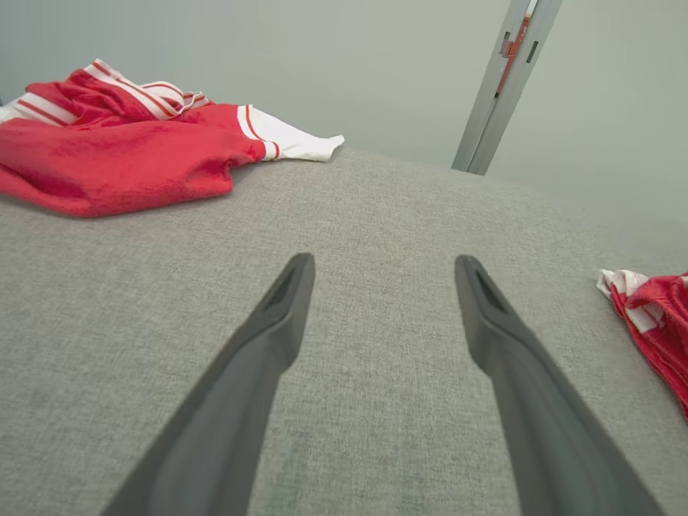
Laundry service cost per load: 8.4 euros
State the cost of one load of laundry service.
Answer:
8.4 euros
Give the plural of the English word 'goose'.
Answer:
Geese
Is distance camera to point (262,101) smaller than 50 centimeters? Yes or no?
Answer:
no
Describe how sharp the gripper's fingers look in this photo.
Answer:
Slightly blurry
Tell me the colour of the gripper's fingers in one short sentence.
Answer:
The gripper's fingers are dark grey.
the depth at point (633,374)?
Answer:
20.0 centimeters, roughly.
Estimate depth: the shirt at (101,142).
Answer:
I'd estimate 24.4 centimeters.
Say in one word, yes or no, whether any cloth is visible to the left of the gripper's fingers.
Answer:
Yes
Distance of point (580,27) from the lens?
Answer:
Approximately 52.5 centimeters.
